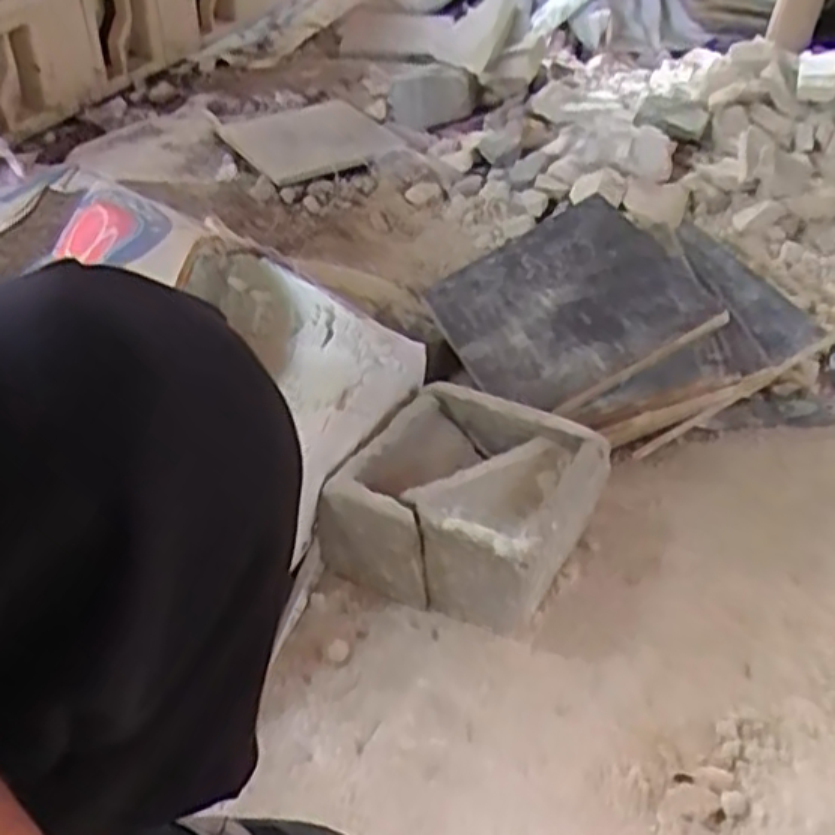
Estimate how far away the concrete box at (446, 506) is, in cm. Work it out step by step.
Edges: (329, 478), (568, 557)
True size ≈ 23.4 cm
Size in the image = √((568 − 329)² + (557 − 478)²) = 252 px
Focal length ≈ 890 px
Distance = focal length × true size ÷ size in the image = 890 × 23.4 ÷ 252 = 82.6 cm
